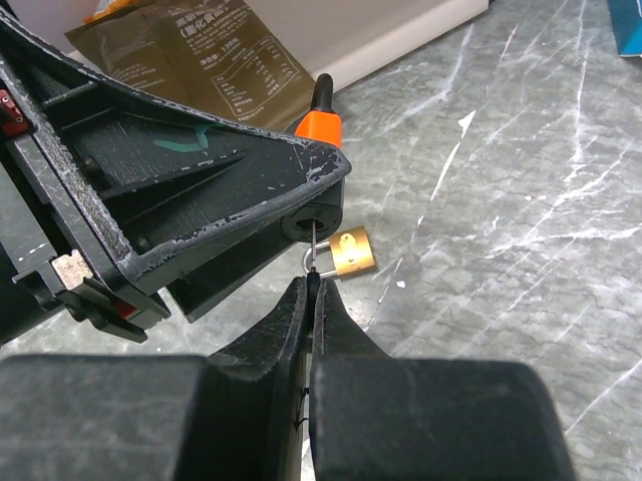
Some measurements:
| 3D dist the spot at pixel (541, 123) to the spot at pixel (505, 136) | 3.2 cm |
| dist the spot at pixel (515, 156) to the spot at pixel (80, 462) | 35.5 cm |
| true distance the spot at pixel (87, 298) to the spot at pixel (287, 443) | 7.3 cm |
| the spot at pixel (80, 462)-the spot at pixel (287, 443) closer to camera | The spot at pixel (80, 462) |
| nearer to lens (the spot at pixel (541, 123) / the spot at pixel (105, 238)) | The spot at pixel (105, 238) |
